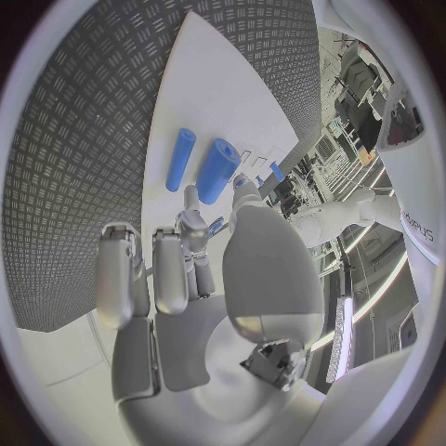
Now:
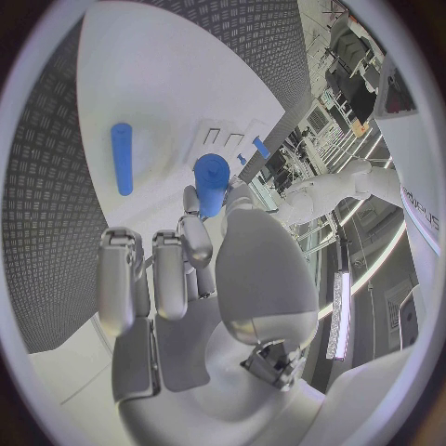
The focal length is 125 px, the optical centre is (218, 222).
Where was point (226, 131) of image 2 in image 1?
[254, 154]
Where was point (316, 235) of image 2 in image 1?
[320, 262]
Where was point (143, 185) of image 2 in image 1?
[182, 187]
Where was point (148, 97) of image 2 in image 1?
[209, 112]
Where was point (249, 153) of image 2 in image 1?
[265, 176]
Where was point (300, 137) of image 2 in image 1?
[309, 165]
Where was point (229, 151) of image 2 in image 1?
[253, 172]
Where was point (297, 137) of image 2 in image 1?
[306, 165]
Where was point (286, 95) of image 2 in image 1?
[301, 126]
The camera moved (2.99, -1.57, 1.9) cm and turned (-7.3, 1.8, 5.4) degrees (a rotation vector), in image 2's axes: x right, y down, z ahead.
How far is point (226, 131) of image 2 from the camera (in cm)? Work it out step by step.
In image 1: (254, 154)
Lens distortion: too large to triangulate
Depth by eye ≈ 15.8 cm
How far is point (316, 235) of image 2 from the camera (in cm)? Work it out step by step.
In image 1: (320, 262)
Lens distortion: too large to triangulate
Depth by eye ≈ 214.9 cm
